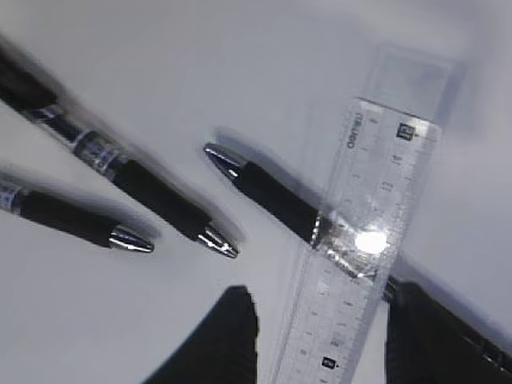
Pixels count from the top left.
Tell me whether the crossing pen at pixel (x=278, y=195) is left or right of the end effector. left
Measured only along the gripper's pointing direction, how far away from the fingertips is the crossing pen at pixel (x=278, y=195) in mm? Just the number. 87
